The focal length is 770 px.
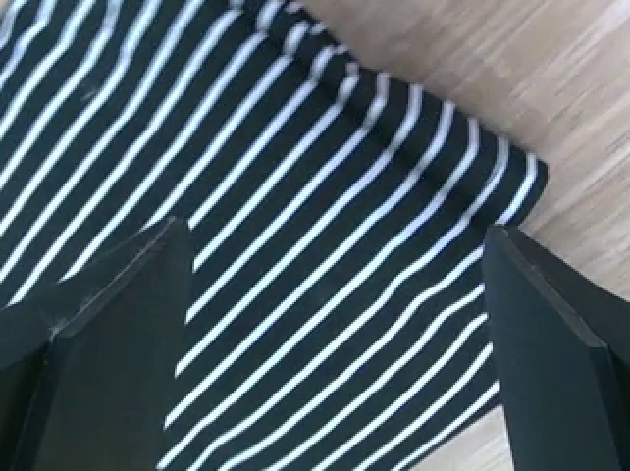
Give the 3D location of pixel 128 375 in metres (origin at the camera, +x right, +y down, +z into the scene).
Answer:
(-0.025, 0.018, 0.105)

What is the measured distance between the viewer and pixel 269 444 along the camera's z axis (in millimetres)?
261

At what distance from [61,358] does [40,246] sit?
0.192 metres

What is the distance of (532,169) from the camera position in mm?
213

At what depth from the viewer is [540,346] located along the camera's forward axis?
0.100 metres

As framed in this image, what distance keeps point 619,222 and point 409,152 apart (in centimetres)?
6.8

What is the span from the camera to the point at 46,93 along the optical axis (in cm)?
24.1

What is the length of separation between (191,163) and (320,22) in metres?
0.058

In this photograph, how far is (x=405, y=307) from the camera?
0.751 ft

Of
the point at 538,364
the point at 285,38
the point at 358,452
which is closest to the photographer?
the point at 538,364

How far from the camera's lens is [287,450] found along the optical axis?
26.1 centimetres

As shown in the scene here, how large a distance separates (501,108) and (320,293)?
3.02 inches

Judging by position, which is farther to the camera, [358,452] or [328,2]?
[358,452]

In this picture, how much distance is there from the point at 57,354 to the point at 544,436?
6.0 centimetres

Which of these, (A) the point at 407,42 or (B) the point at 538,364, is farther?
(A) the point at 407,42

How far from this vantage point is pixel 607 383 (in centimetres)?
7.6

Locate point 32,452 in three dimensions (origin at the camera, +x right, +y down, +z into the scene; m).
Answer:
(-0.026, 0.020, 0.076)

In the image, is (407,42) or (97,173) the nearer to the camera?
(407,42)

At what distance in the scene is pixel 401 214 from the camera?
21.8 centimetres

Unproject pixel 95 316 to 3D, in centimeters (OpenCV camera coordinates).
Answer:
(-2.6, 0.9, 9.5)

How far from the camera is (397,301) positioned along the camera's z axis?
0.228 metres

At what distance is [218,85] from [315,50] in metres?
0.030

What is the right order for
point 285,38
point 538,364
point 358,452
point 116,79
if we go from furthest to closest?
1. point 358,452
2. point 116,79
3. point 285,38
4. point 538,364
